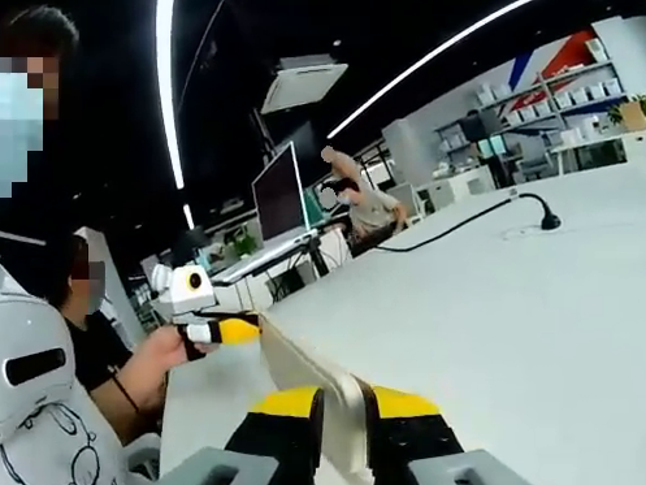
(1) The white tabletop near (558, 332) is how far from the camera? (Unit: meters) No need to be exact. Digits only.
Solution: 0.14
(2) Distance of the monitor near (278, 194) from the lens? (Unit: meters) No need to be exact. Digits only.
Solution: 0.79
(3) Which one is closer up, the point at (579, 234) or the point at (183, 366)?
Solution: point at (579, 234)
